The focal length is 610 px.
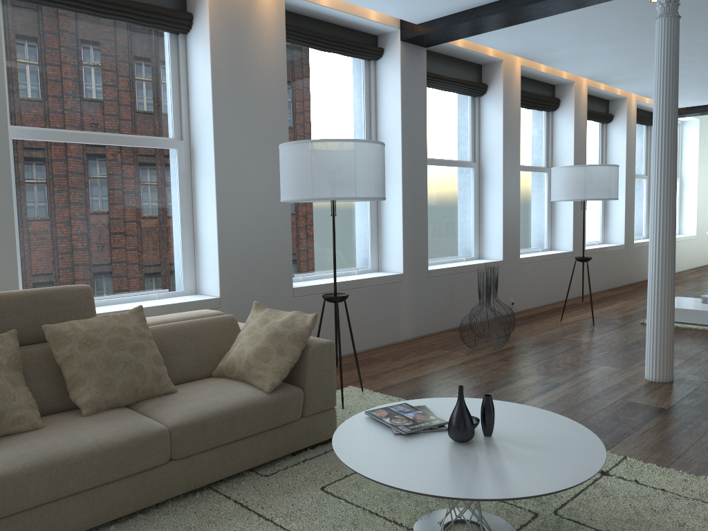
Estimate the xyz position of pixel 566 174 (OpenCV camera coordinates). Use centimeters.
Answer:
(226, -96, 651)

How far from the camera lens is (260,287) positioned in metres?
4.79

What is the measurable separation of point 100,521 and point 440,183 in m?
5.24

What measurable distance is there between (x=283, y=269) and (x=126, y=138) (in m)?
1.53

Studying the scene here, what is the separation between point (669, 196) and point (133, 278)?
3878 millimetres

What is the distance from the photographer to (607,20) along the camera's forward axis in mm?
5649

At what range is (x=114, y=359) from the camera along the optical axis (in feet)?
9.50

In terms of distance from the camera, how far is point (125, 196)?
4329mm

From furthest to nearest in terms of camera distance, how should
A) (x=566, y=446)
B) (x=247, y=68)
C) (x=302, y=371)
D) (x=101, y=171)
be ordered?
1. (x=247, y=68)
2. (x=101, y=171)
3. (x=302, y=371)
4. (x=566, y=446)

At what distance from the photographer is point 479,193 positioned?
7.45 m

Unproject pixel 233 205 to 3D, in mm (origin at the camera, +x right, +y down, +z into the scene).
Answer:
(-899, -451, 4571)

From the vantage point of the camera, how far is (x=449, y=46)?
21.2 ft

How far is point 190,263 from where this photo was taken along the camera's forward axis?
4.71 metres

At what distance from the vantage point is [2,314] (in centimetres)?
282

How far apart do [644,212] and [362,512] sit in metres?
10.4

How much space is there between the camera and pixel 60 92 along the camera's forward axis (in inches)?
158

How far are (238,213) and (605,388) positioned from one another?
295 centimetres

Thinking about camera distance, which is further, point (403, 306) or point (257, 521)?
point (403, 306)

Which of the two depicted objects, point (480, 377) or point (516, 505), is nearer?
point (516, 505)

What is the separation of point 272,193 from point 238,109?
685 millimetres

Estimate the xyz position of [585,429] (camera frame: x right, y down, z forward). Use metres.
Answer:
(0.92, 0.65, 2.44)

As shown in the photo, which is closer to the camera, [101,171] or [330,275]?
[101,171]

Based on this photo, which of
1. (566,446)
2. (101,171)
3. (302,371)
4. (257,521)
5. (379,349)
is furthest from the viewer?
(379,349)
